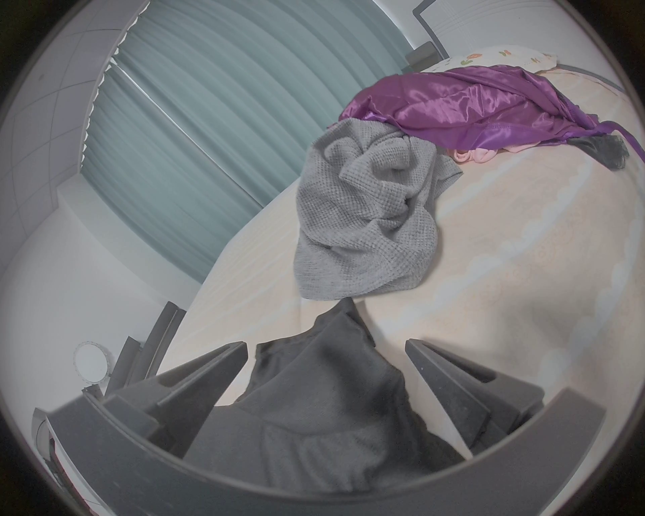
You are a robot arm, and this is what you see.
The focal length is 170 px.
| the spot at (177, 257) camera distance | 196.7 centimetres. |
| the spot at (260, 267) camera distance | 38.7 centimetres. |
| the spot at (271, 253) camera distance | 39.9 centimetres. |
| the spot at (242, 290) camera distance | 37.7 centimetres. |
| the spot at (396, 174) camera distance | 13.2 centimetres. |
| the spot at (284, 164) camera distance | 127.2 centimetres. |
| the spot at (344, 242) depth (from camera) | 12.8 centimetres. |
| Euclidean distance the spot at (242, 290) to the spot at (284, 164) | 122.2 centimetres. |
